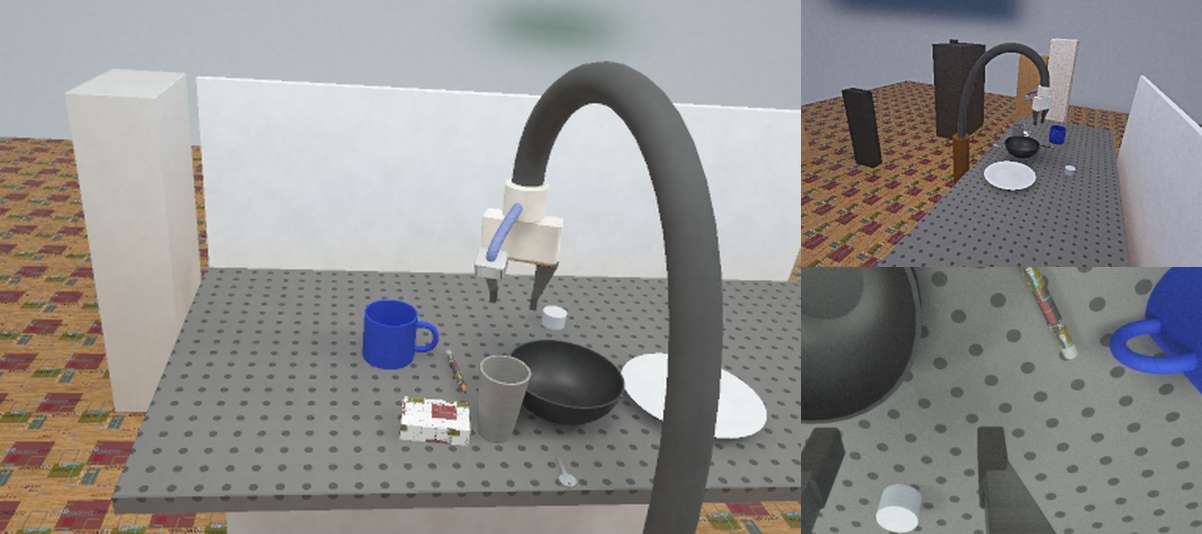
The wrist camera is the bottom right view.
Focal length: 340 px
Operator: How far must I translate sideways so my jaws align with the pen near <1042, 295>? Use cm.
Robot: Right 7.3 cm
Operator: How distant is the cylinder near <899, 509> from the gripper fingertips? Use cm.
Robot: 24.6 cm
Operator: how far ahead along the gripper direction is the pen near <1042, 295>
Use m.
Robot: 0.129 m
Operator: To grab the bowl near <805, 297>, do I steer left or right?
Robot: Left
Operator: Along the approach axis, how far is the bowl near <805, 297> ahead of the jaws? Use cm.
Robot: 14.3 cm
